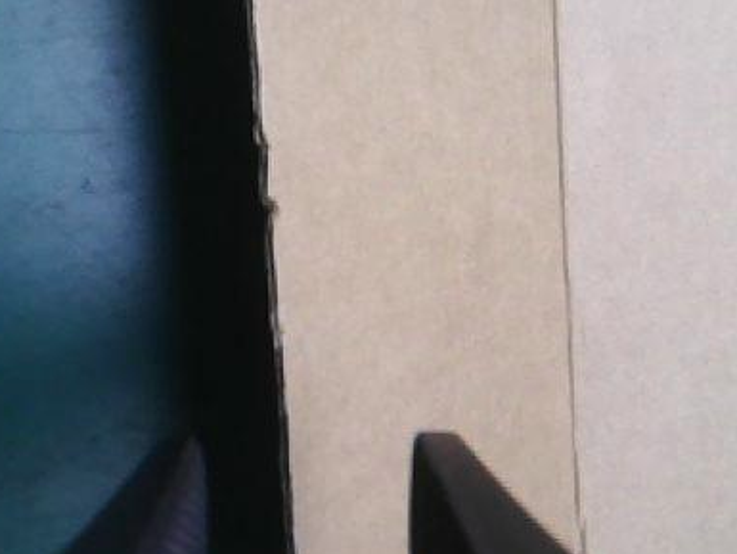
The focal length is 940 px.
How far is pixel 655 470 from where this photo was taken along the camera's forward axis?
254mm

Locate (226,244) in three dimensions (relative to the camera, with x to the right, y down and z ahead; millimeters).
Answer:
(-30, -7, 200)

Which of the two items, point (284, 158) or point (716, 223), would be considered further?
point (716, 223)

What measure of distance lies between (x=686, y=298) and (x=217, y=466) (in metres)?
0.129

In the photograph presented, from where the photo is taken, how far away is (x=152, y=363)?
195 mm

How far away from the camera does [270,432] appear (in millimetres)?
208

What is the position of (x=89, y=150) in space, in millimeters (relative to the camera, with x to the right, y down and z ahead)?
(-56, -25, 185)

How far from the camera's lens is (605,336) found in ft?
0.795

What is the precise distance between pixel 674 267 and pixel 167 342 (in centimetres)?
13.2

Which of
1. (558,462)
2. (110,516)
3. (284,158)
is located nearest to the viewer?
(110,516)

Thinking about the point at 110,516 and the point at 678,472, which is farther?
the point at 678,472

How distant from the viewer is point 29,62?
0.585 feet

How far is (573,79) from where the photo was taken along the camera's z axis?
0.230 meters

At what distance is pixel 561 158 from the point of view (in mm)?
229

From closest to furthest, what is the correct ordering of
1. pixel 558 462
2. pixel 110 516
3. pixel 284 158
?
pixel 110 516
pixel 284 158
pixel 558 462

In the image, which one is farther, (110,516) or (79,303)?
(79,303)

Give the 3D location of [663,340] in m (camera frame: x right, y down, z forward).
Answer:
(0.075, 0.016, 0.251)

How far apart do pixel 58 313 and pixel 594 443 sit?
0.136 m

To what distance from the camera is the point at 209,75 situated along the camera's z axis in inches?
7.65

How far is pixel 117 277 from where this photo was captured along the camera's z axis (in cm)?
19.0

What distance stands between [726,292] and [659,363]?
2.7cm

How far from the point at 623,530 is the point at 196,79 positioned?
0.515 feet
